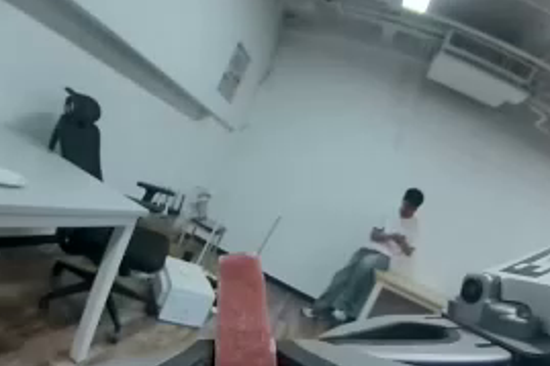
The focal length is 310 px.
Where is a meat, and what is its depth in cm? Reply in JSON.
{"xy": [246, 356], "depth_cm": 9.9}
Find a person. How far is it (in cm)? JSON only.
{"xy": [377, 254], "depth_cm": 268.6}
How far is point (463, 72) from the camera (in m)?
2.42
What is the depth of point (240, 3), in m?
2.54
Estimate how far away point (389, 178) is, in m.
3.11
